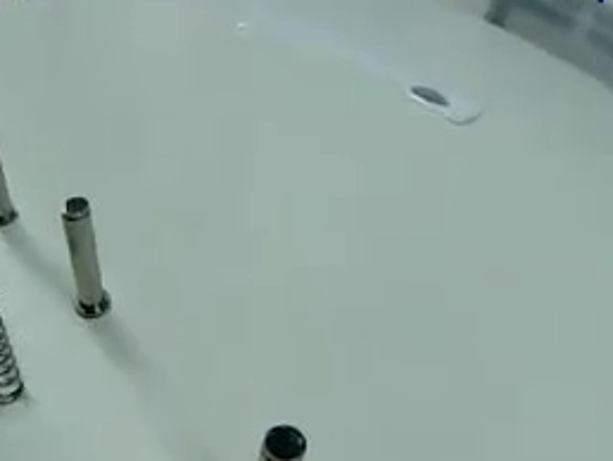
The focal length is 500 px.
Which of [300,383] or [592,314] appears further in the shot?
[592,314]

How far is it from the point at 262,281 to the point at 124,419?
0.097 m

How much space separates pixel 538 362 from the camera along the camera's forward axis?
0.778 ft

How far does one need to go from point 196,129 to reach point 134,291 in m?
0.163

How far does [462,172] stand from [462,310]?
151 mm

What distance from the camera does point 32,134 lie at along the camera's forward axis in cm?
32.5

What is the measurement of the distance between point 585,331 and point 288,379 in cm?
18.7

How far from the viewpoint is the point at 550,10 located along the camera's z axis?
855mm

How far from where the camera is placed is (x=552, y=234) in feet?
1.106

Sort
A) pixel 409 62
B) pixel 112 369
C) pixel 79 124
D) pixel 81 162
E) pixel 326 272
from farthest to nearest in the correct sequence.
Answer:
1. pixel 409 62
2. pixel 79 124
3. pixel 81 162
4. pixel 326 272
5. pixel 112 369

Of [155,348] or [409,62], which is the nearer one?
[155,348]

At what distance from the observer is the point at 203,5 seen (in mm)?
638

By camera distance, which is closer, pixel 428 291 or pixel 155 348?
pixel 155 348

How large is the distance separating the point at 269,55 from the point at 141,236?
12.15 inches

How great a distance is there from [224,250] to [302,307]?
53 millimetres

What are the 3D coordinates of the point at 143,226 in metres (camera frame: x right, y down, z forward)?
(-0.087, -0.003, 0.261)

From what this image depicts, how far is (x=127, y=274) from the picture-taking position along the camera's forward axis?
23.2cm

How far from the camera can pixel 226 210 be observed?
0.283 meters

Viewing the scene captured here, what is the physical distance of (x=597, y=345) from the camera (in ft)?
0.843

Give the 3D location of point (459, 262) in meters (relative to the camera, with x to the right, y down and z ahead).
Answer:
(0.090, 0.016, 0.285)

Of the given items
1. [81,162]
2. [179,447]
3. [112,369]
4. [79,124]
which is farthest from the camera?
[79,124]

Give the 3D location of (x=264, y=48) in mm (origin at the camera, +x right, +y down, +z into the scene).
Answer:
(-38, -197, 516)

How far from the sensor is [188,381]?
0.192 meters
